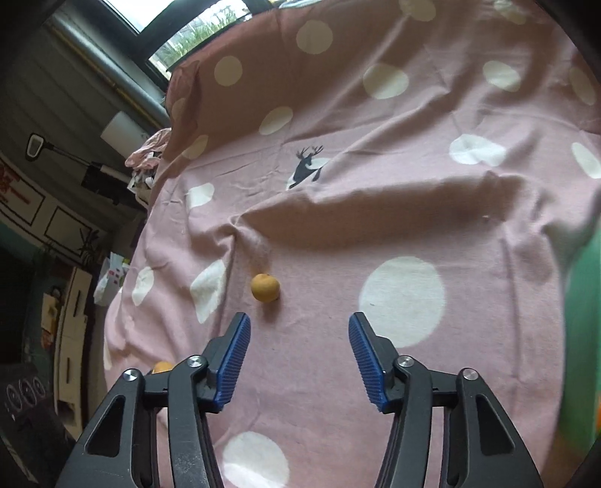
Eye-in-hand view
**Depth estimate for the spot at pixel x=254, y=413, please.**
6.6 inches.

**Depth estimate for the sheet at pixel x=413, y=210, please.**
6.5 inches.

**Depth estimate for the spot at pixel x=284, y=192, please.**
8.4 inches.

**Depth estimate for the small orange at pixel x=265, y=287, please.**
7.8 inches.

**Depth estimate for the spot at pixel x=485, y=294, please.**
4.9 inches.

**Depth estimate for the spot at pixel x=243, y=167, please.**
12.8 inches.

